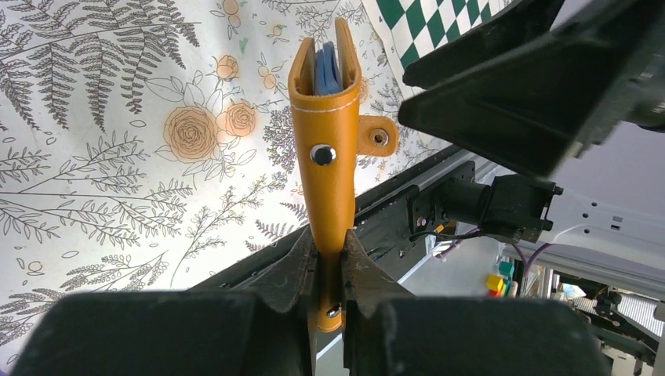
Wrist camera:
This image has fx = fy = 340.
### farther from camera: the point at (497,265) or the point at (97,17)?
the point at (497,265)

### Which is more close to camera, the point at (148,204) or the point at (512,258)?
the point at (148,204)

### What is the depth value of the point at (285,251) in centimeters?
32.7 cm

